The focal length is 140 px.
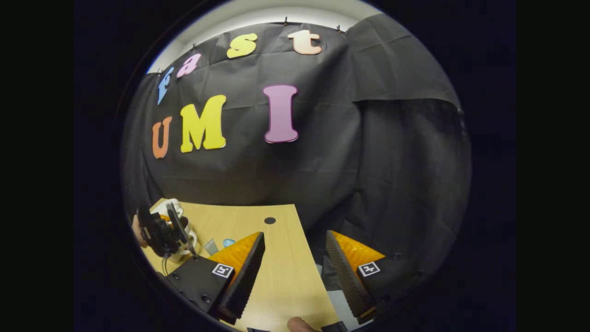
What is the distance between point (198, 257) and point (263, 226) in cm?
50.4

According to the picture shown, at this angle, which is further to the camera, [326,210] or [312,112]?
[326,210]

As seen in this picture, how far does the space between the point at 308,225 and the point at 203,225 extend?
62.8 cm

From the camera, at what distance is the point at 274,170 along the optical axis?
27.15 inches

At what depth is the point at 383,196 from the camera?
1.983 ft

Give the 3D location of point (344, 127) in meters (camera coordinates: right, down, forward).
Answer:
(0.258, -0.293, 0.658)

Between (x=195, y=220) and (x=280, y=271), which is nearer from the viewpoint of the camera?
(x=280, y=271)

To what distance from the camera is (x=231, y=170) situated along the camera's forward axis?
25.82 inches

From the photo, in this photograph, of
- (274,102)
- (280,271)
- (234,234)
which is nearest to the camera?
(280,271)

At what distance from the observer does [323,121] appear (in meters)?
0.631

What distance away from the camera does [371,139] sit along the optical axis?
62.3 cm

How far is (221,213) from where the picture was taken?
1.944 ft

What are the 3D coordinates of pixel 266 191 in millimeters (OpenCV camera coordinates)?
(-151, 84, 726)

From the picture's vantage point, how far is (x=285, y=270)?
1.059 ft

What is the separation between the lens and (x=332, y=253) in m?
0.113

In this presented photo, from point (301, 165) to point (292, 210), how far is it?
0.847ft

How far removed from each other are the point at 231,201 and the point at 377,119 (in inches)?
36.82
